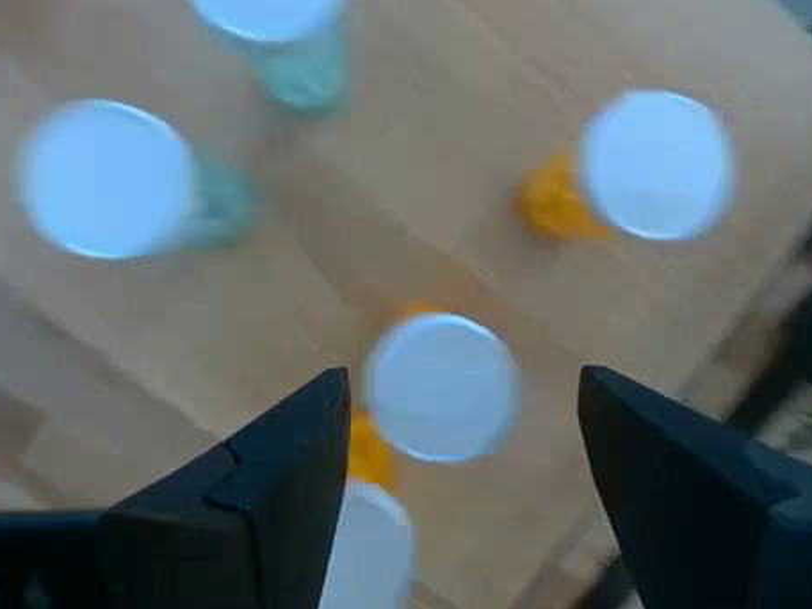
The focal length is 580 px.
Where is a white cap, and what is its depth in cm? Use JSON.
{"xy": [654, 168], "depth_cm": 10.1}
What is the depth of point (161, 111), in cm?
15.3
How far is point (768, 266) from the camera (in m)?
0.17
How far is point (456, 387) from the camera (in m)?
0.10
